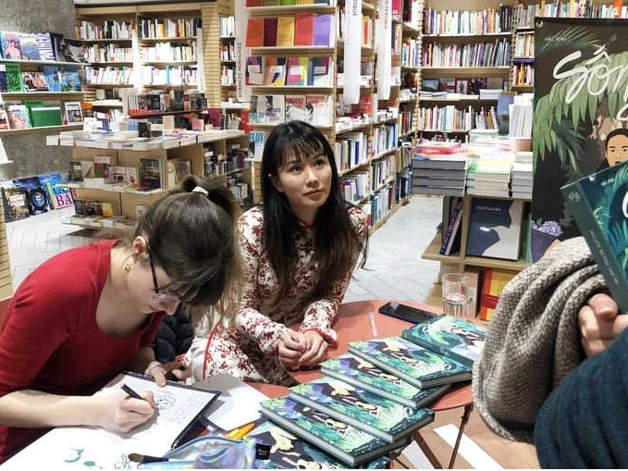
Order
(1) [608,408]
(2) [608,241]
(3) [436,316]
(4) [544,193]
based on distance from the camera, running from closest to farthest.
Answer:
(1) [608,408], (2) [608,241], (3) [436,316], (4) [544,193]

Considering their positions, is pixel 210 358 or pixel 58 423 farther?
pixel 210 358

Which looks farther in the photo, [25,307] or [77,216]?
[77,216]

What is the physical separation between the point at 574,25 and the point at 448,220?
1.51 meters

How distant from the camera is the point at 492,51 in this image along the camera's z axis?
729cm

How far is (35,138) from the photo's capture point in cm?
733

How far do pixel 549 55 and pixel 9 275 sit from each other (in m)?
2.98

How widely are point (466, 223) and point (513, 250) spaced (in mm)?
301

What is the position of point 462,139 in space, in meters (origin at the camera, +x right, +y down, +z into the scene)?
(2.22, -1.44, 7.88)

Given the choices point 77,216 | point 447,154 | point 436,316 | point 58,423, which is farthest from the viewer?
point 77,216

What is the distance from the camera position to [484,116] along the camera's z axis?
7545mm

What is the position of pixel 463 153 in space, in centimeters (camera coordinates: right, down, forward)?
(93, -51, 327)

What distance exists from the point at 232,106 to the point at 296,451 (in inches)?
304

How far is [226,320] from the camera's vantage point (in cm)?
194

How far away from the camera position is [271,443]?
111 cm

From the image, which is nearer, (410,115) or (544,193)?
(544,193)

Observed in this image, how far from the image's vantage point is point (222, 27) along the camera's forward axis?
27.1ft

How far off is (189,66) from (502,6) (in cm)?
496

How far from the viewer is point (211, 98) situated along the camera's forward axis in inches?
335

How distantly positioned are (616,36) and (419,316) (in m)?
1.21

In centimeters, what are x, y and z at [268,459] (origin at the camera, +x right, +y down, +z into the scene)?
(-9, 45, 106)

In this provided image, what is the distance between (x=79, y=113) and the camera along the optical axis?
7.81 m

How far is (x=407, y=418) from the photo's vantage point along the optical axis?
117cm
